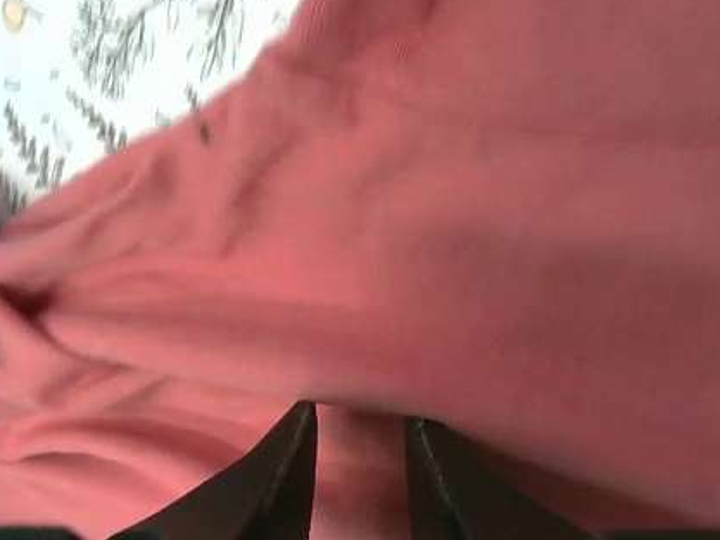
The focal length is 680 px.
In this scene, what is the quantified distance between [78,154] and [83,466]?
3.58 inches

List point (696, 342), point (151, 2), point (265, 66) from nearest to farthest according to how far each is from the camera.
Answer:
point (696, 342)
point (265, 66)
point (151, 2)

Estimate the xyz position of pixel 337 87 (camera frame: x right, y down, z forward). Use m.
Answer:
(-0.004, -0.036, 0.136)

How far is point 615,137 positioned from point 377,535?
0.109 metres

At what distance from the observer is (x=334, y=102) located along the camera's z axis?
137 mm

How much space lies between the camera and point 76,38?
0.575 feet

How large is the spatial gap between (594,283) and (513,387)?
0.026 m

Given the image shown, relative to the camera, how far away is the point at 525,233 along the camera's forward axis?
126mm

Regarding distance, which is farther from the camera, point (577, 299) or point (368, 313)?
point (368, 313)

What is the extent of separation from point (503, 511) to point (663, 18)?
7.9 cm

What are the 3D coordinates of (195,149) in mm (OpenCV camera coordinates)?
(-35, -26, 149)

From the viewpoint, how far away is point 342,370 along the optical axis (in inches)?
5.74

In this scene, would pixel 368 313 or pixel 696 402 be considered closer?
pixel 696 402

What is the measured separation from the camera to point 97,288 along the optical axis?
0.576ft

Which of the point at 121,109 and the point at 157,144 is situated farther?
the point at 121,109

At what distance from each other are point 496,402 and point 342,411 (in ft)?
0.128

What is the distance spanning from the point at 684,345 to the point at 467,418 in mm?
44

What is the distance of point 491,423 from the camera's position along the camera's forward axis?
13.5 centimetres

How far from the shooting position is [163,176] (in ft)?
0.502

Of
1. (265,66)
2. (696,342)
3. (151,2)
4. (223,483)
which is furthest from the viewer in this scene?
(151,2)

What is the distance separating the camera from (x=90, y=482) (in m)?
0.197

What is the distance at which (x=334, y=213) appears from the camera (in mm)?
145

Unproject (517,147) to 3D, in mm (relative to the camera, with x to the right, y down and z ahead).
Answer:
(28, -22, 124)
